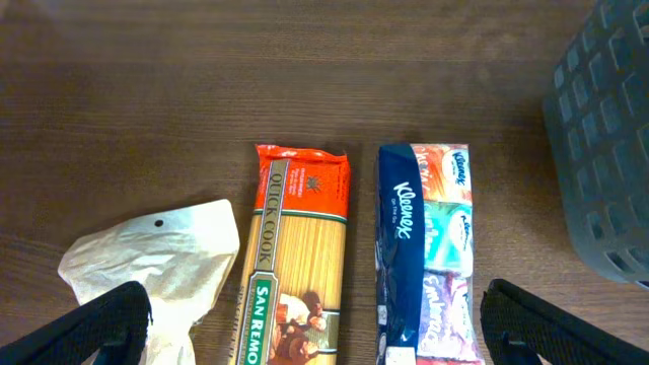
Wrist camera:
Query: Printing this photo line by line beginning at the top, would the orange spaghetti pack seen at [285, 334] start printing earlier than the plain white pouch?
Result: no
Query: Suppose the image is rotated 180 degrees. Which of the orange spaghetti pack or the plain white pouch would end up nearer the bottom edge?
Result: the plain white pouch
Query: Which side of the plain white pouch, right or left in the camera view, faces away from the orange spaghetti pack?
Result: left
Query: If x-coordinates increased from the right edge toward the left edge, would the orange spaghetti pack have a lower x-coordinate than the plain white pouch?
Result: yes
